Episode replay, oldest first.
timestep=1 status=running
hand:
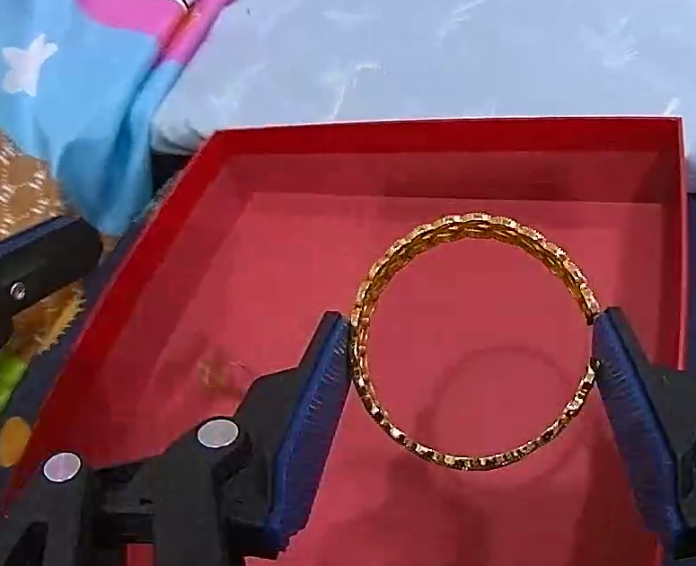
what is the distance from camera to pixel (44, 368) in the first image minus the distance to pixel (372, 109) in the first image 4.5 cm
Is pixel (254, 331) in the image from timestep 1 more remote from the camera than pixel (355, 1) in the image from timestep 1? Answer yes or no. no
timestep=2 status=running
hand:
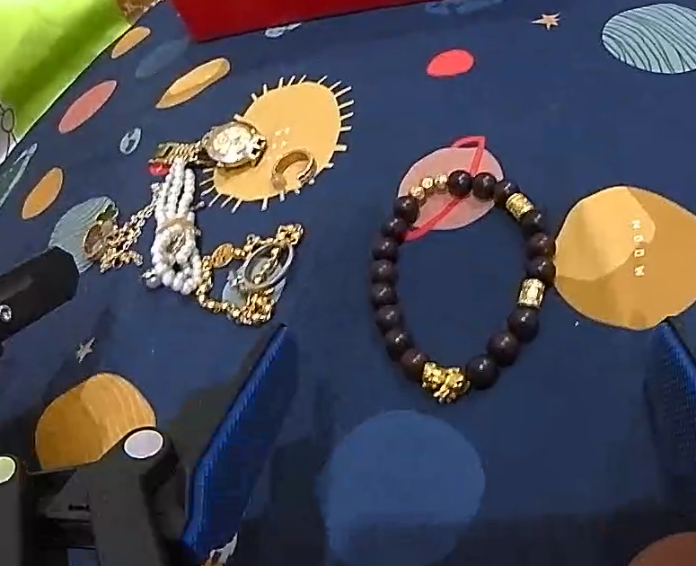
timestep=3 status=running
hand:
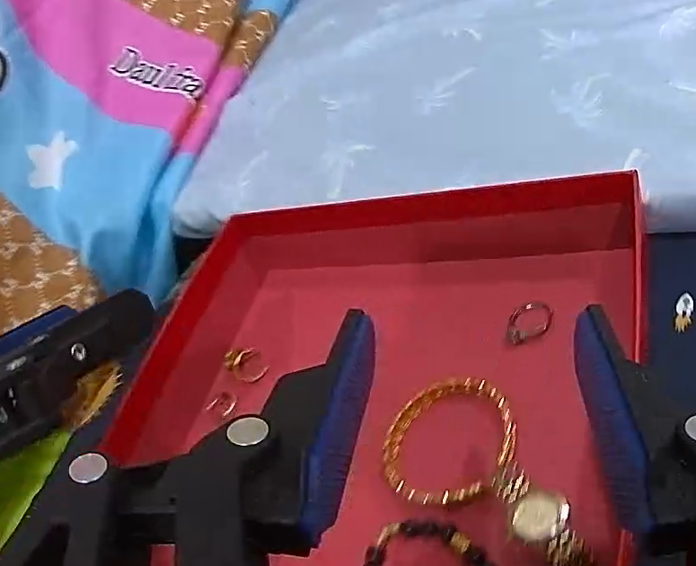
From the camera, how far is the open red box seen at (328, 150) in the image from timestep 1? 26.9 cm
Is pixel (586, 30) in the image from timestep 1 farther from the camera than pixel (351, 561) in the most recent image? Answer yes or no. yes
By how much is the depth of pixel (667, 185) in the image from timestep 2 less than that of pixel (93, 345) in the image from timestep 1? 10.5 cm
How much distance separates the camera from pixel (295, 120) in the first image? 29.7 cm
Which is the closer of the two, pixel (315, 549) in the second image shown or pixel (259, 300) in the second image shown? pixel (315, 549) in the second image shown
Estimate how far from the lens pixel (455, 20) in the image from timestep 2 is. 22.4 cm
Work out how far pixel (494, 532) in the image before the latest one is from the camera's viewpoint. 11.4 cm
